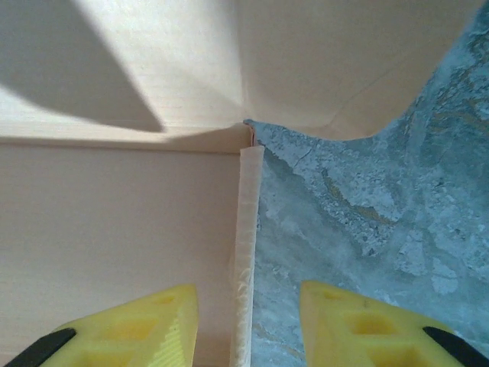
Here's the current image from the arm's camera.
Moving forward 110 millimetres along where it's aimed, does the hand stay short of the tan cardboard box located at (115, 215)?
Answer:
No
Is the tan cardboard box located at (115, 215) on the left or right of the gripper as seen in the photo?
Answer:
Left
